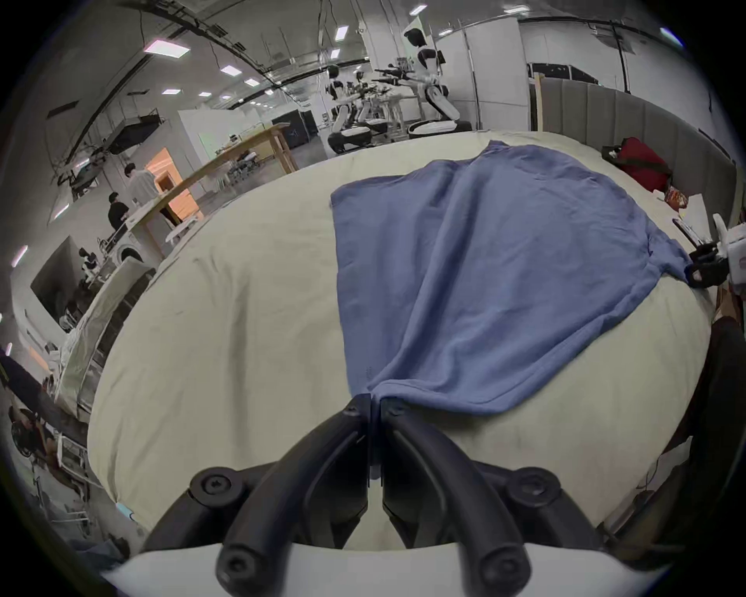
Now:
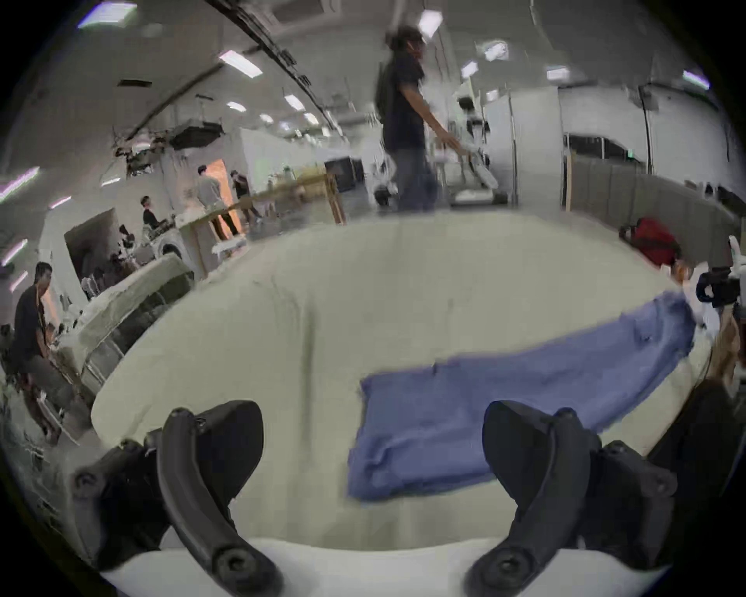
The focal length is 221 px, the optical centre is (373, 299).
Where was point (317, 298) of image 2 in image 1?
[255, 259]
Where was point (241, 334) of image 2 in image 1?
[179, 326]
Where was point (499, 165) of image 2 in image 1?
[459, 97]
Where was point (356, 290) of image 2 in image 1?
[298, 238]
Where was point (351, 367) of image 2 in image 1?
[290, 345]
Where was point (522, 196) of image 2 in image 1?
[486, 124]
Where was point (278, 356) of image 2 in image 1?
[211, 346]
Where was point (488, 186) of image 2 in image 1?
[450, 116]
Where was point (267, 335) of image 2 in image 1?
[202, 320]
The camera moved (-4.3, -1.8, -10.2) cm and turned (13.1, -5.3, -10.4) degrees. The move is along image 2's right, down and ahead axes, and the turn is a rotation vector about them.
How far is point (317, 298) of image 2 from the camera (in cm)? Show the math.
Same point in image 1: (255, 259)
Lens distortion: too large to triangulate
Estimated depth ~ 48.4 cm
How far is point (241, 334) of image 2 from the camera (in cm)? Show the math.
Same point in image 1: (179, 326)
Lens distortion: too large to triangulate
Estimated depth ~ 40.5 cm
